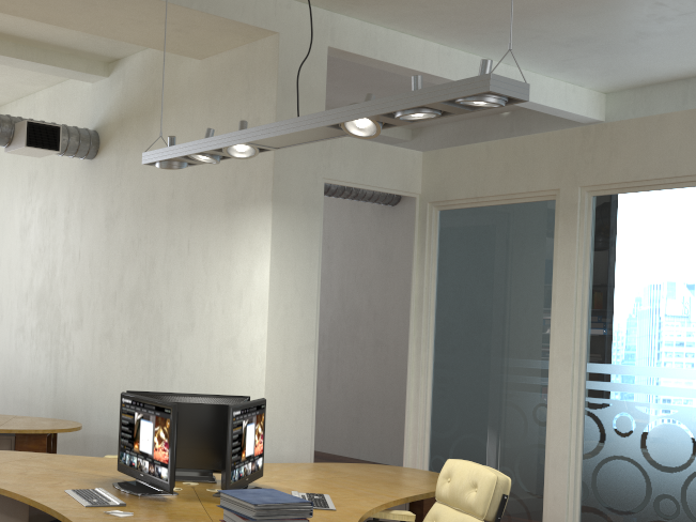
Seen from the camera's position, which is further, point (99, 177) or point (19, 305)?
point (19, 305)

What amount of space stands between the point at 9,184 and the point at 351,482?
692cm

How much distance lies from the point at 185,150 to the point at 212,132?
23cm

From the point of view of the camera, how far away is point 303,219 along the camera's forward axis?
26.3ft

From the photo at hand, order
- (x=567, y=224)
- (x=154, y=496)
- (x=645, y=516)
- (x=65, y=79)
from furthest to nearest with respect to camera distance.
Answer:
1. (x=65, y=79)
2. (x=567, y=224)
3. (x=645, y=516)
4. (x=154, y=496)

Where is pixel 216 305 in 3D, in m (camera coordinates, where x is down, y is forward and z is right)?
(0.38, 8.18, -1.13)

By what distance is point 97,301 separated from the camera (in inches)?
378

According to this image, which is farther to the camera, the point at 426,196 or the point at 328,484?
the point at 426,196

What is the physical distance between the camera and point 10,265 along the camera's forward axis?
11121 millimetres

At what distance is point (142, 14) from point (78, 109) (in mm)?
3128

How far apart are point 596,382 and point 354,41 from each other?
3.43 meters

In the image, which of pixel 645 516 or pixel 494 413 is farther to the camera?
pixel 494 413

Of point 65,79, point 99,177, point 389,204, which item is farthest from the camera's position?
point 389,204

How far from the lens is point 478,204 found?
869cm

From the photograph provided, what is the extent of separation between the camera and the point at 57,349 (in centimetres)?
1014

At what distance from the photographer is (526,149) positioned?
8333 mm

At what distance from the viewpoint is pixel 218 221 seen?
8.25 metres

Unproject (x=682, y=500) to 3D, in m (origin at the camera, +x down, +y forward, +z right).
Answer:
(1.71, 7.29, 2.31)

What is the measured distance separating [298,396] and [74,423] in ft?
7.86

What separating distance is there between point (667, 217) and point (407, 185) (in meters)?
2.26

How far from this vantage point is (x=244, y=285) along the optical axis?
7939mm

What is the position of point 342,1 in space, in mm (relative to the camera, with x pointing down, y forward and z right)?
(-2119, 8079, -69)

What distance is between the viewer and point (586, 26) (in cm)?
887
